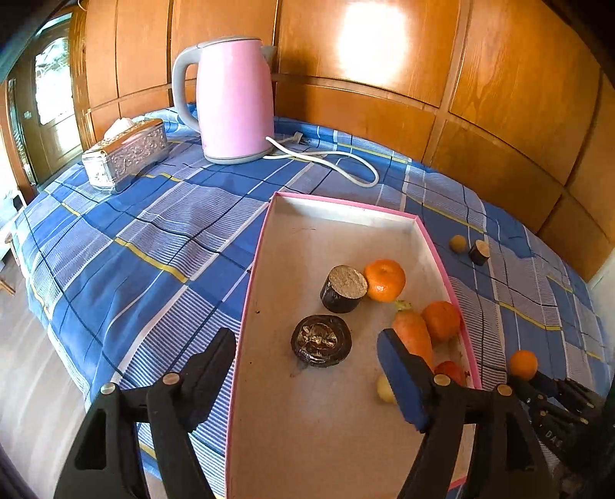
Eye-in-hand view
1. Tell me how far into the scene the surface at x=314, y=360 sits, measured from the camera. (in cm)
approximately 15.6 cm
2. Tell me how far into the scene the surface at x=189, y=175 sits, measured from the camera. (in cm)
approximately 35.6 cm
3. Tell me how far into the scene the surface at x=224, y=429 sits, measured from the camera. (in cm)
approximately 13.2 cm
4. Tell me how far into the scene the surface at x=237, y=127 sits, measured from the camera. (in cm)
approximately 34.1 cm
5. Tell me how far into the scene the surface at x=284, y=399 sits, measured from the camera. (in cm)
approximately 15.0 cm
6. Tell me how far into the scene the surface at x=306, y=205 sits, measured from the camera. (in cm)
approximately 27.8 cm
